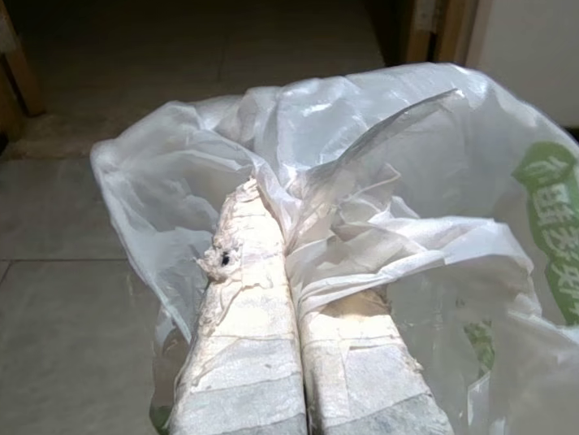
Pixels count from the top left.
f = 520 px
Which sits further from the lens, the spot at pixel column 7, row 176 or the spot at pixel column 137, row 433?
spot at pixel column 7, row 176
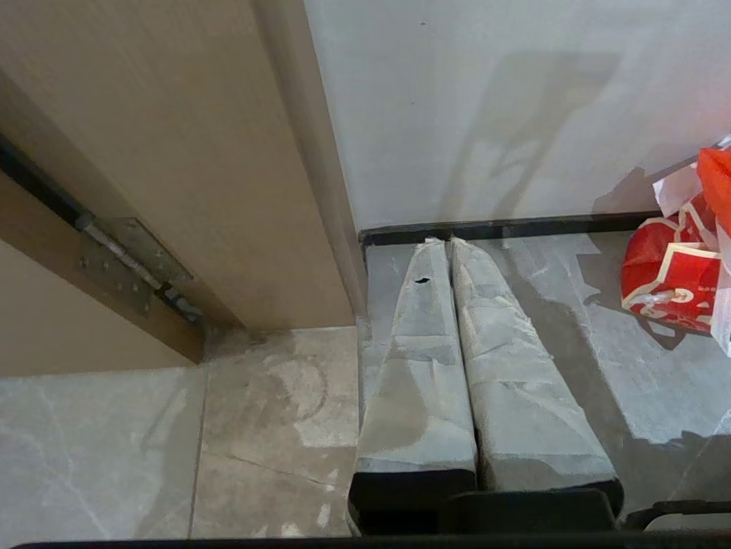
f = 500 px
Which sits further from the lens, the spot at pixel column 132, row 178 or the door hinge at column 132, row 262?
door hinge at column 132, row 262
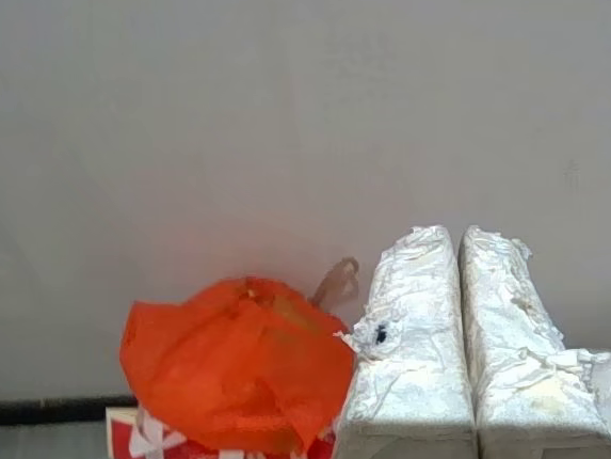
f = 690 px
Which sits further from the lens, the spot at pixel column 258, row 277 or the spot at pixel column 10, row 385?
spot at pixel column 10, row 385
